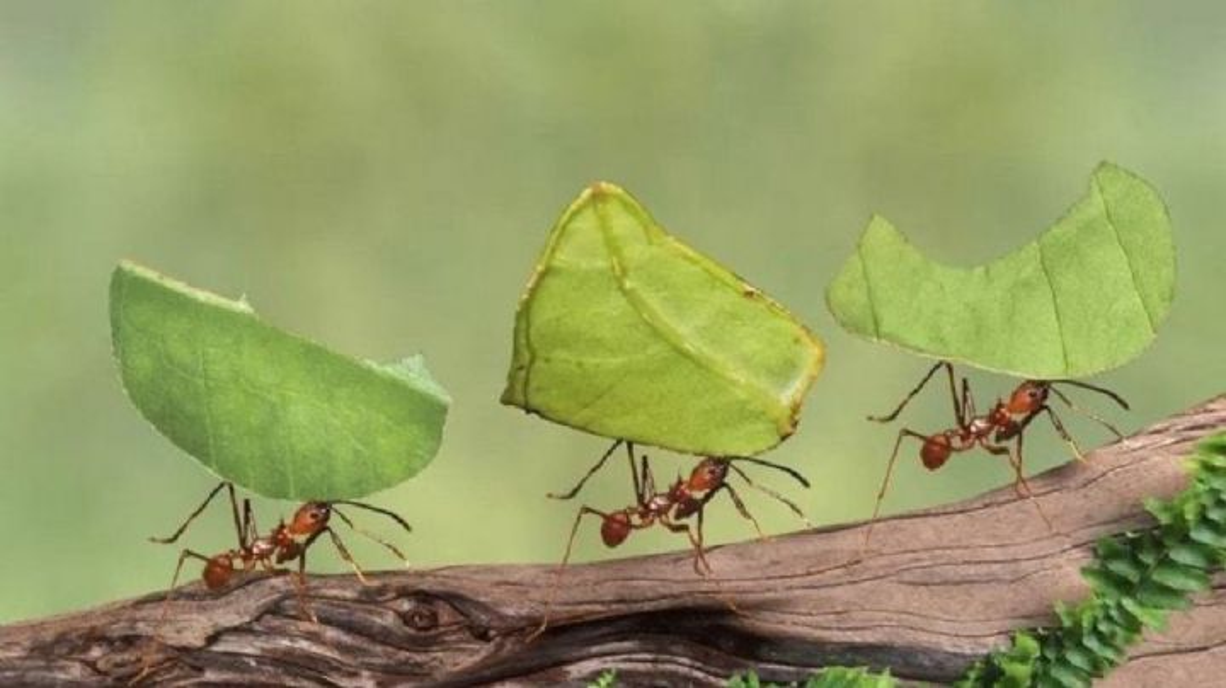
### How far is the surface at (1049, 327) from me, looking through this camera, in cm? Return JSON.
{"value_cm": 12.6}

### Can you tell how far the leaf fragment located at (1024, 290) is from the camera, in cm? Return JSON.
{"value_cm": 12.6}

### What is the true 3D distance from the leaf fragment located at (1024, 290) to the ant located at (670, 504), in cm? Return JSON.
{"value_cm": 2.2}

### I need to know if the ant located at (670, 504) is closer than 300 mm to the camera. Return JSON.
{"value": true}

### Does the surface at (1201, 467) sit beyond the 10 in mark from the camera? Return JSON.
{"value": false}

